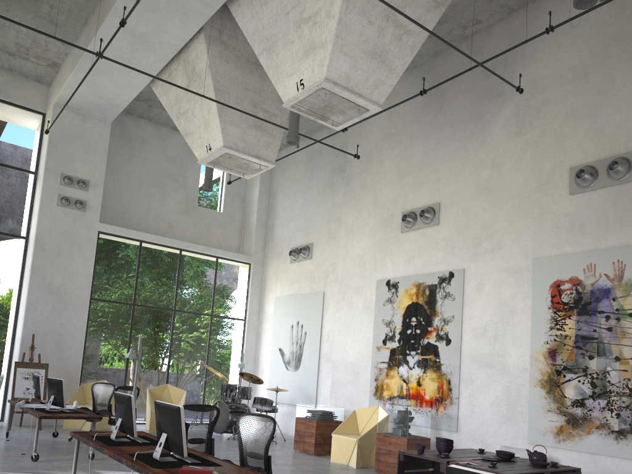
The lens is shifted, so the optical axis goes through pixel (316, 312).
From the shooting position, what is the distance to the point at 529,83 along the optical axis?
376 inches

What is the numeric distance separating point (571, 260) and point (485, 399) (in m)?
2.71

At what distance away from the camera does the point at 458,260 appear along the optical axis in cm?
1030

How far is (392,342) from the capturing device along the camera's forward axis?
37.3 ft

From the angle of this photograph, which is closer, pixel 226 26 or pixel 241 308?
pixel 226 26

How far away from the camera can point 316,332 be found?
14240 millimetres

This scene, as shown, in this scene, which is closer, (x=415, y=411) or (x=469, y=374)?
(x=469, y=374)

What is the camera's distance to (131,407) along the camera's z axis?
6.19 metres

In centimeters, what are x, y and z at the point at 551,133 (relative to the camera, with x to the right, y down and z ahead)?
(395, -300, 909)

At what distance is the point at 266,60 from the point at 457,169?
4.18 m

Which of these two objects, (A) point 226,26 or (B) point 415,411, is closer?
(A) point 226,26

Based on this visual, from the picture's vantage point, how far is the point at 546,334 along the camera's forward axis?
341 inches

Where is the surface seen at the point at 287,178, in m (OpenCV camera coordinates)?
(-0.85, -4.07, 16.42)

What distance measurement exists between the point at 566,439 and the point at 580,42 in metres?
6.40

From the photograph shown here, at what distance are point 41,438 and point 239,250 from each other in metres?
8.35

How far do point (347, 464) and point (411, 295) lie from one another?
359 centimetres

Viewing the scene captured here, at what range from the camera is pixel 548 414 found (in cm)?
848

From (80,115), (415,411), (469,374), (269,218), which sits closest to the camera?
(469,374)

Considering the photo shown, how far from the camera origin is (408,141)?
38.7ft

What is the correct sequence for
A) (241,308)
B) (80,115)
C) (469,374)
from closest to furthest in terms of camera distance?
(469,374), (80,115), (241,308)

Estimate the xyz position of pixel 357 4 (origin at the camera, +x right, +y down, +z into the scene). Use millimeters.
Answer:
(577, -4264, 7511)

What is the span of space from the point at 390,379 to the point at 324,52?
6356mm

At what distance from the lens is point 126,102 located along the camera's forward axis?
13.0 meters
